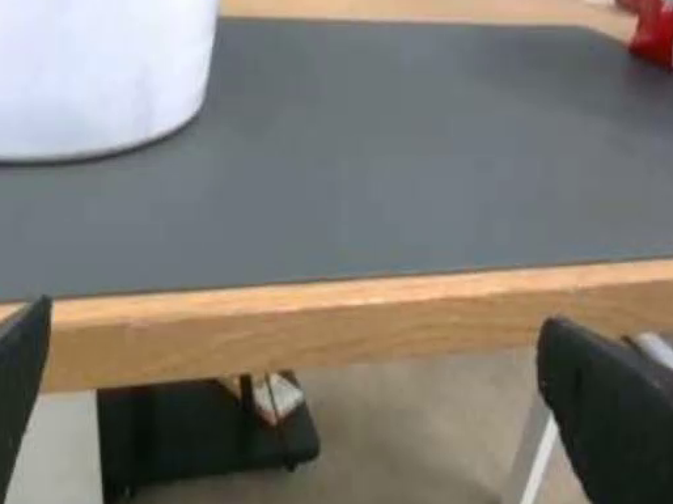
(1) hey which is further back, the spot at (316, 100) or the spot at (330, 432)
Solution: spot at (330, 432)
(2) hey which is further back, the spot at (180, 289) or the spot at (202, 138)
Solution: spot at (202, 138)
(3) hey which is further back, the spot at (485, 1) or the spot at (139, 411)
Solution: spot at (139, 411)
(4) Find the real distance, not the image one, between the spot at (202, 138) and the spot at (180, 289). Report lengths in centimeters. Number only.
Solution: 13.1
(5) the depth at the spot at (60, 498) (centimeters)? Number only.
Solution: 103.4
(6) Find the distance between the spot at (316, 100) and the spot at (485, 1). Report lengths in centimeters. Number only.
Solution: 44.0
